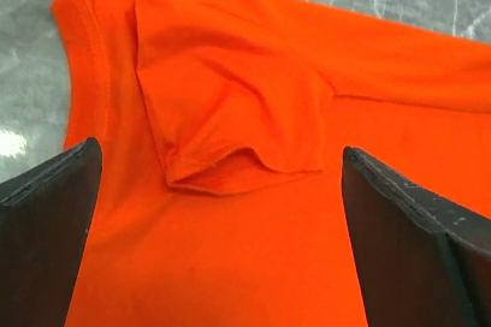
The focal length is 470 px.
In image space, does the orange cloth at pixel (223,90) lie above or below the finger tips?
above
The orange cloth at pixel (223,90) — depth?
approx. 381 millimeters
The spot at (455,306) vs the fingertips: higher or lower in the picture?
lower
